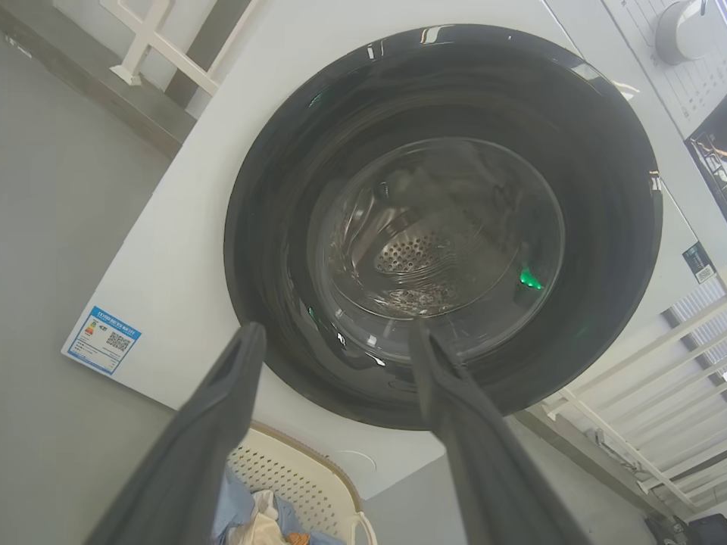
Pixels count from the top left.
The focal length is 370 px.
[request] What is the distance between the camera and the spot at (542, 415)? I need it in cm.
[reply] It's about 165.6 centimeters away.
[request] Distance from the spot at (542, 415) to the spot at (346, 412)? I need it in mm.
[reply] Straight line: 1483 millimeters.
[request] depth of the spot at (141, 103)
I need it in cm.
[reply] 108.7 centimeters, roughly.
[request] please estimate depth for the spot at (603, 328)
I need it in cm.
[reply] 45.4 centimeters or so.
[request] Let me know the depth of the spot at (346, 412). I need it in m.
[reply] About 0.506 meters from the camera.
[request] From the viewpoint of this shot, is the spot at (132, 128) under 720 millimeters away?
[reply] Nope
